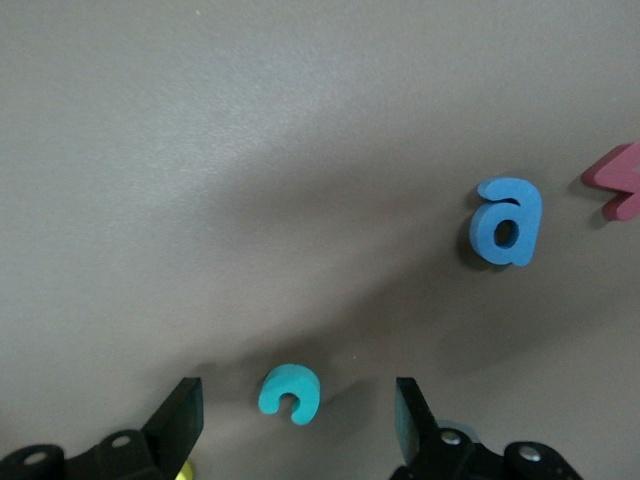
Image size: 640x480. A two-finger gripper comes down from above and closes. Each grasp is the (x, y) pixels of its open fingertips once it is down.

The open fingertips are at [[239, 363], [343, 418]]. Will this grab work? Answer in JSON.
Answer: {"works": true}

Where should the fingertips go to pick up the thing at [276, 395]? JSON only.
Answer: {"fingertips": [[233, 385], [344, 393]]}

